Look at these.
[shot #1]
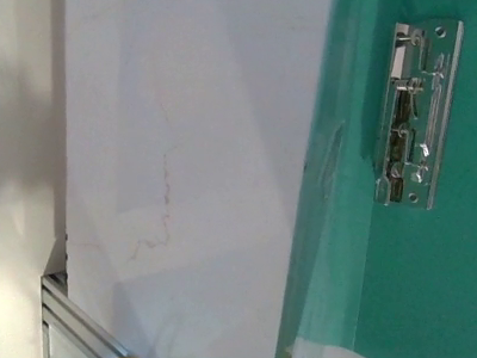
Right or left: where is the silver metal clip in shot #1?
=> right
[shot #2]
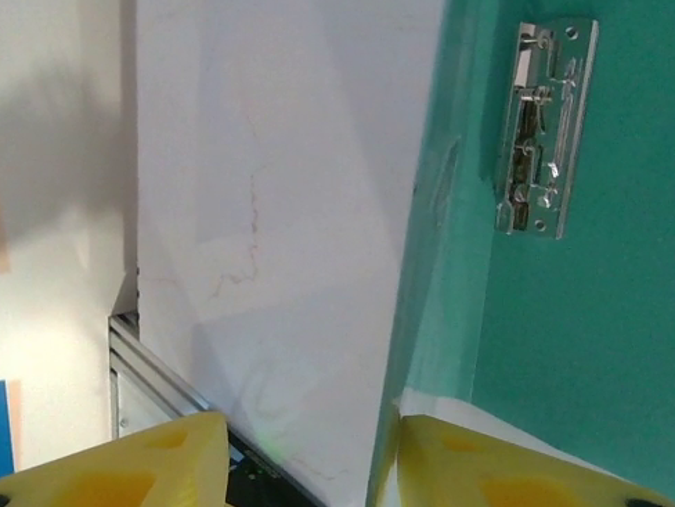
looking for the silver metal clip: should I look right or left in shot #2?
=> right
